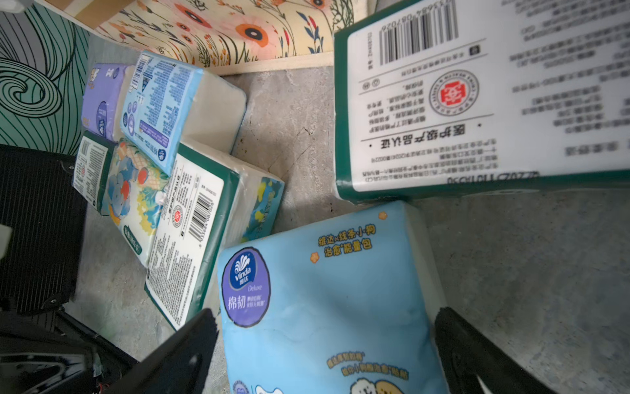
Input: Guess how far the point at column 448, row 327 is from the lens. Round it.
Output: Maybe 9 cm.
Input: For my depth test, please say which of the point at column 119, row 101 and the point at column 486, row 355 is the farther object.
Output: The point at column 119, row 101 sits farther back.
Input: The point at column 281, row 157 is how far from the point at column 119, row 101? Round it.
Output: Roughly 24 cm in a straight line.
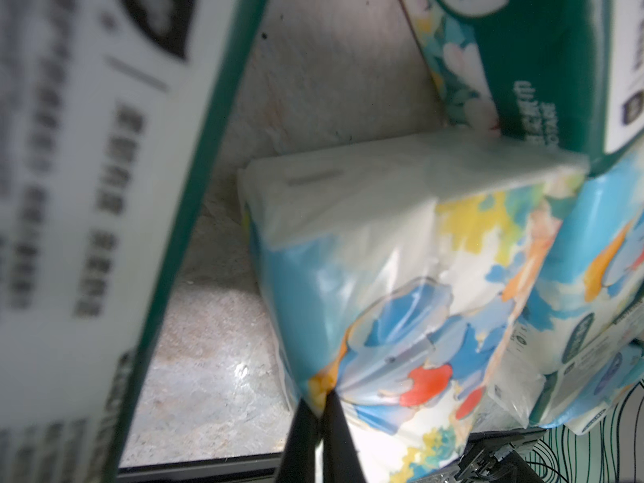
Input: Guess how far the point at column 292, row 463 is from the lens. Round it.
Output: Maybe 6 cm.
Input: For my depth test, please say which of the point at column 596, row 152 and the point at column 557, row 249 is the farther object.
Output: The point at column 557, row 249 sits farther back.
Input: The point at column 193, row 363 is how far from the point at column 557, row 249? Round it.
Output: Roughly 16 cm in a straight line.
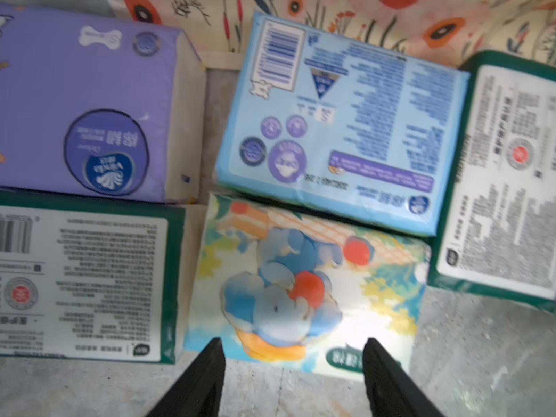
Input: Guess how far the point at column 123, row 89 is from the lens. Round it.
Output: Maybe 14 cm.
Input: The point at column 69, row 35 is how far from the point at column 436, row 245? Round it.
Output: Roughly 24 cm in a straight line.
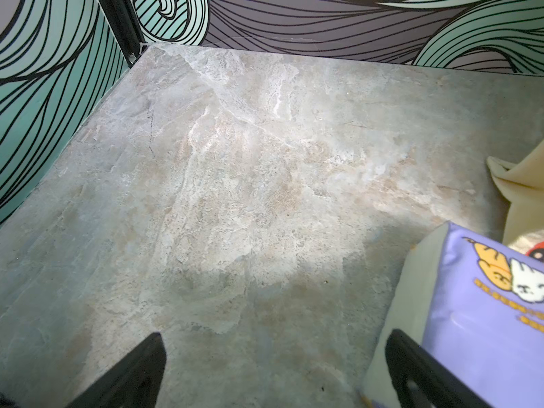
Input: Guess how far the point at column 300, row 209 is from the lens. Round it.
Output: Maybe 19 cm.
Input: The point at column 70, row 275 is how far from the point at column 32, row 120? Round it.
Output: Roughly 17 cm in a straight line.
